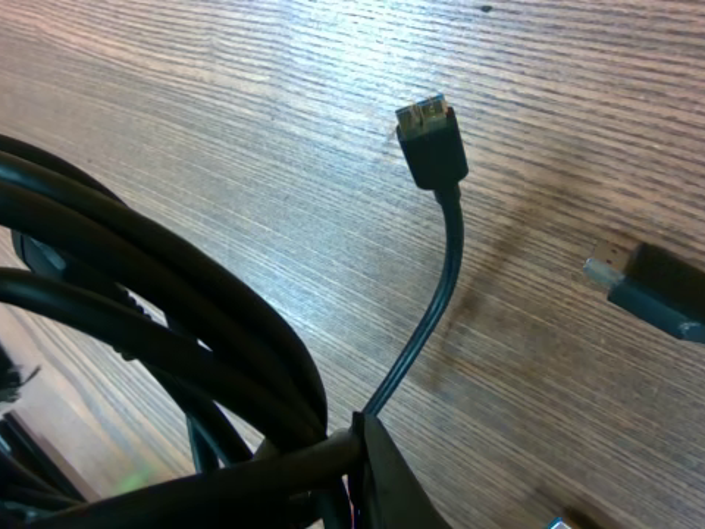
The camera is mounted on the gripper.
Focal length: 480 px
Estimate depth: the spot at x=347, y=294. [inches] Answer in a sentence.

The distance from the camera to the spot at x=347, y=294 is 8.0 inches.

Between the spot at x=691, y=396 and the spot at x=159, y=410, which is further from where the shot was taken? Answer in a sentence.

Seen from the camera, of the spot at x=159, y=410 and the spot at x=691, y=396 the further one is the spot at x=159, y=410.

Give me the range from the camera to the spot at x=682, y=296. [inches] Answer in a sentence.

In this image, the depth of the spot at x=682, y=296 is roughly 5.2 inches.

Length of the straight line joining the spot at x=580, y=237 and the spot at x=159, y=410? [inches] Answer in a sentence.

The direct distance between the spot at x=580, y=237 and the spot at x=159, y=410 works out to 10.5 inches.

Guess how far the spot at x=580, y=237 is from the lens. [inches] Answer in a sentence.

The distance from the camera to the spot at x=580, y=237 is 5.9 inches.

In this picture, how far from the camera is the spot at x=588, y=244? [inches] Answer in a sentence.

The spot at x=588, y=244 appears at a camera distance of 5.9 inches.

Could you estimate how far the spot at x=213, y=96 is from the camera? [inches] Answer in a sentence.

The camera is separated from the spot at x=213, y=96 by 8.7 inches.

